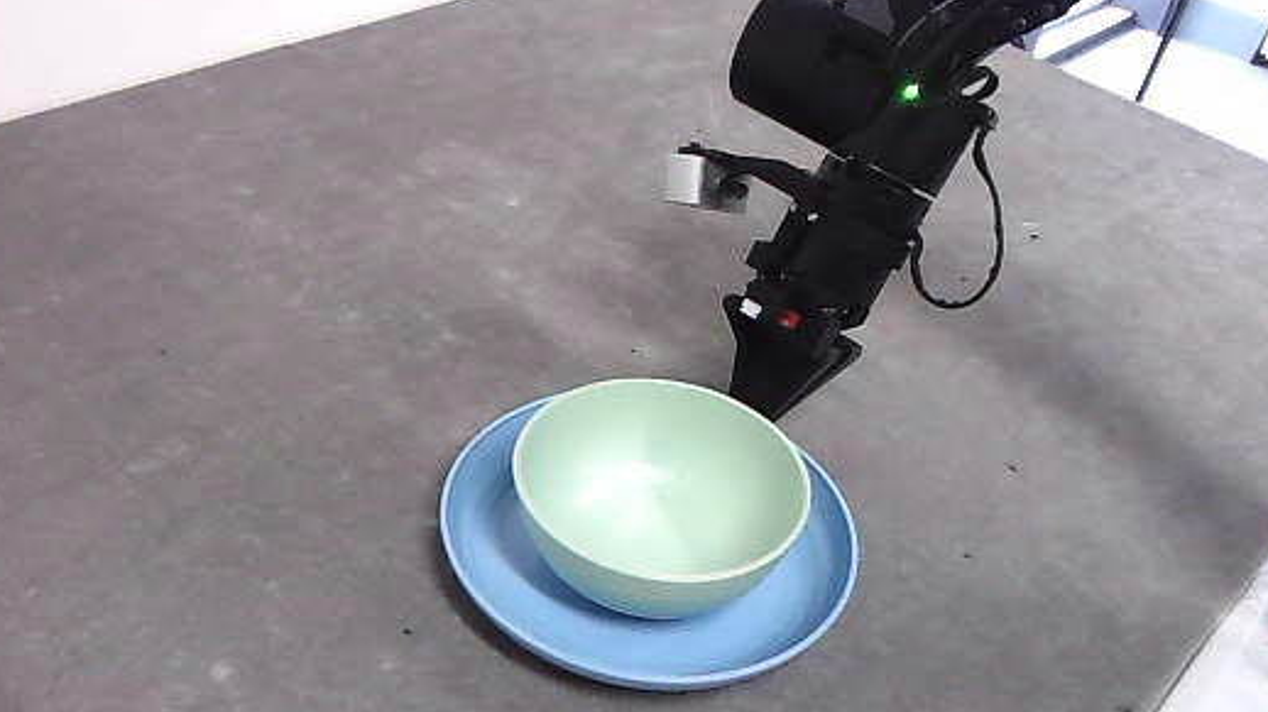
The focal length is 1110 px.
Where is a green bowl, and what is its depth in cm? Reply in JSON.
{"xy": [667, 497], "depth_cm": 56.3}
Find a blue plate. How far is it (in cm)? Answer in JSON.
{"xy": [720, 647], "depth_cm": 50.4}
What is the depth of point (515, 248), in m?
0.729
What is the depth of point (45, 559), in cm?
51.1
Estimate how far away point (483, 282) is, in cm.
69.9
